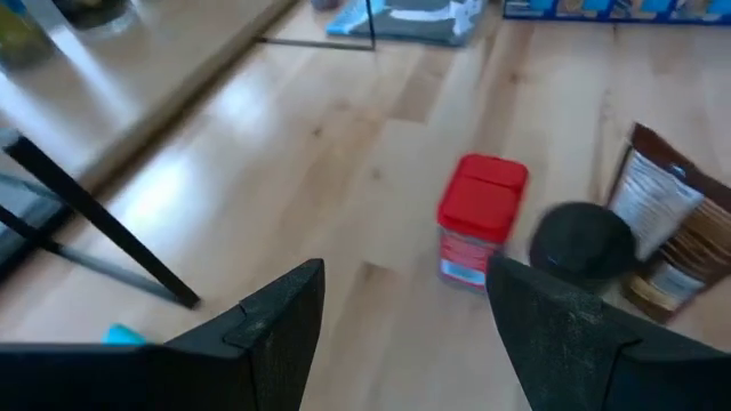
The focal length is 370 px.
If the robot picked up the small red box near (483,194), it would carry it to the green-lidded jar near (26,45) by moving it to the left in the frame.
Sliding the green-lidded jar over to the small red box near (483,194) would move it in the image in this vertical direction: down.
